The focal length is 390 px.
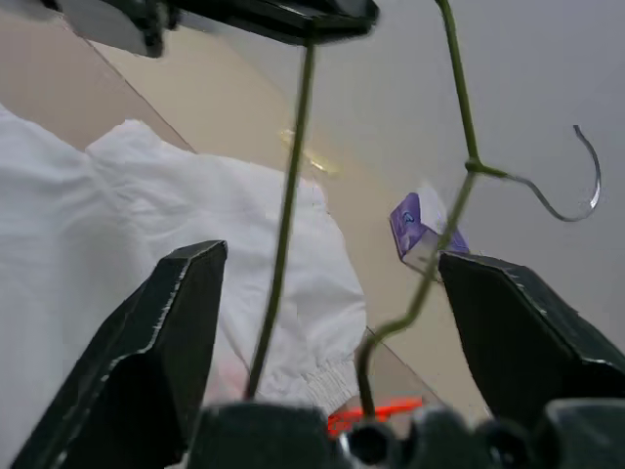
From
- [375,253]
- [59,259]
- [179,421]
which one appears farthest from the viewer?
[375,253]

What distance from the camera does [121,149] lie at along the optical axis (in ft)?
1.158

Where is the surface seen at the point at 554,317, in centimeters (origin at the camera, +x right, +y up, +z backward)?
(4.1, -1.4, -6.4)

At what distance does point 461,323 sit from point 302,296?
25.0 cm

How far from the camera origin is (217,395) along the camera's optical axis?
229 millimetres

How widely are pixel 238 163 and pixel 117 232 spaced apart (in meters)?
0.178

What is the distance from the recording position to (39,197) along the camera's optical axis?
267mm

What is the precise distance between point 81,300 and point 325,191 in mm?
398

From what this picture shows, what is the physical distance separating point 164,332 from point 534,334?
61 millimetres

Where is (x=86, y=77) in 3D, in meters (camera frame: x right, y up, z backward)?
(-0.259, 0.182, -0.445)

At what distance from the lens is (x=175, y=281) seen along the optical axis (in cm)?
7.0

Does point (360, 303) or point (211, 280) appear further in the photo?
point (360, 303)

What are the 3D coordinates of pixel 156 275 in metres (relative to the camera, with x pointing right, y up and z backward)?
(-0.028, -0.008, -0.072)

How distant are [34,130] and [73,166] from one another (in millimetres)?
51

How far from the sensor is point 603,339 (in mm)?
61

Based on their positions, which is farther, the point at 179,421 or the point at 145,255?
the point at 145,255

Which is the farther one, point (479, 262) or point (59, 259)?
point (59, 259)

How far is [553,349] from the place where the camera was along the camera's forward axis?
6.2cm

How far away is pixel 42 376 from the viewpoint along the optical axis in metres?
0.184

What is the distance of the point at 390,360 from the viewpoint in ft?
1.197

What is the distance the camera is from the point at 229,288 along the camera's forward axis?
0.981ft

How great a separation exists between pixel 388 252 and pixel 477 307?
470 mm

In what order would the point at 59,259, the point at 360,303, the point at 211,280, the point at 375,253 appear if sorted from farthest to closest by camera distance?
the point at 375,253 → the point at 360,303 → the point at 59,259 → the point at 211,280
